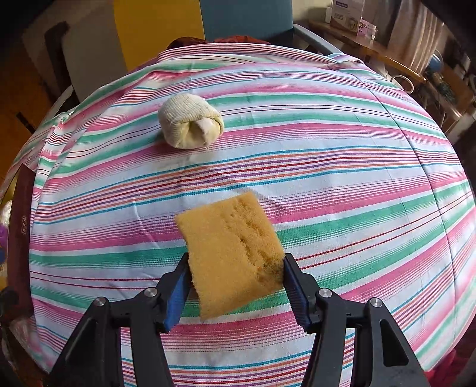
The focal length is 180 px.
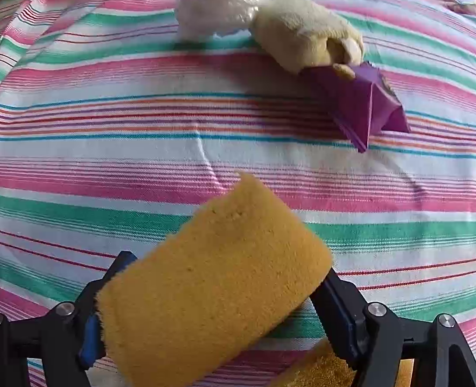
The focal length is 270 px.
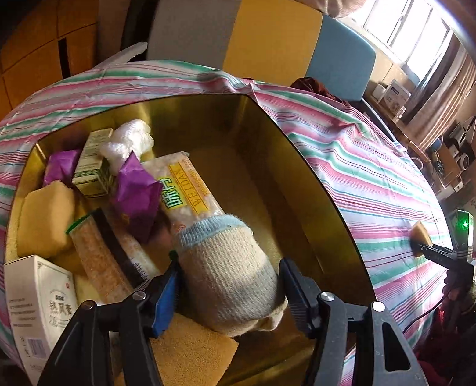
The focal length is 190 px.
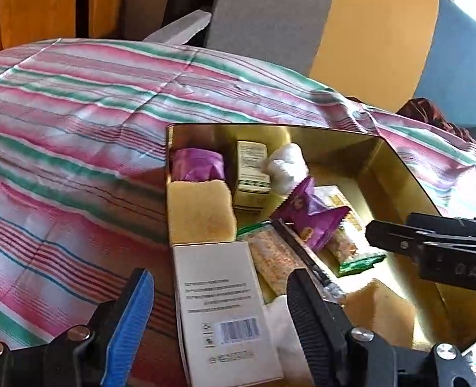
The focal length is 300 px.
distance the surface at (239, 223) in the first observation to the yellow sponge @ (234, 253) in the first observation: 19 millimeters
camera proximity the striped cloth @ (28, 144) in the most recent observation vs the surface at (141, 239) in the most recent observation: the surface at (141, 239) in the most recent observation
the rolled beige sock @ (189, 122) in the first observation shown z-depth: 146 millimeters
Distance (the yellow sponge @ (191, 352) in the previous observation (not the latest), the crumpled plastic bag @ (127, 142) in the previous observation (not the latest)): 165 millimeters
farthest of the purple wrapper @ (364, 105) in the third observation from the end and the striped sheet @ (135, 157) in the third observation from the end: the striped sheet
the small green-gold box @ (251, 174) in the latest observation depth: 288 millimeters
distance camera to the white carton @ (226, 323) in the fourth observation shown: 159 millimeters
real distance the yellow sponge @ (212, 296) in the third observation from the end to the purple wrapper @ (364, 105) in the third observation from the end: 110 millimeters
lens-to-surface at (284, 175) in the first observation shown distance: 161 millimeters
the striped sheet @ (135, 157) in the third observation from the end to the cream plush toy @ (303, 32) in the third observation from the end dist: 118 millimeters
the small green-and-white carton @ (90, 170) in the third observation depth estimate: 130 millimeters
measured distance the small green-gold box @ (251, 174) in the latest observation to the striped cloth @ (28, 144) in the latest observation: 268 millimeters
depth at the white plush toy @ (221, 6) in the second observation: 126 millimeters
